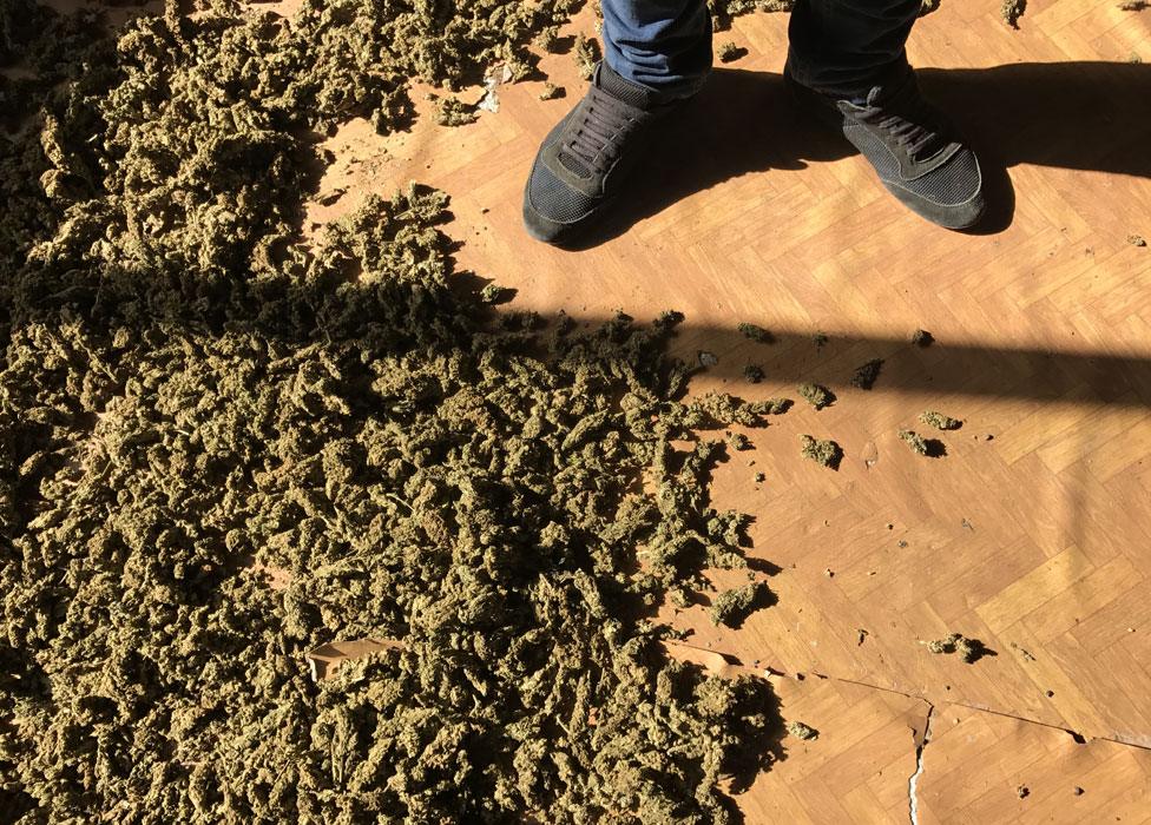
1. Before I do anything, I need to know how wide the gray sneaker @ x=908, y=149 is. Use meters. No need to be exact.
~0.10 meters
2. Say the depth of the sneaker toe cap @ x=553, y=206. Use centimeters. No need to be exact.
~136 centimeters
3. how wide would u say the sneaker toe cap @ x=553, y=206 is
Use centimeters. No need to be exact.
~8 centimeters
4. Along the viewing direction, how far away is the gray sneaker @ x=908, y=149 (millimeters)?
~1331 millimeters
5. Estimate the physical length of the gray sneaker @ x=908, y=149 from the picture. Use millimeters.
~267 millimeters
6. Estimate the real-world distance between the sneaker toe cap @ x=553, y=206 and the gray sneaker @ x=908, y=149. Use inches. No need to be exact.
~16 inches
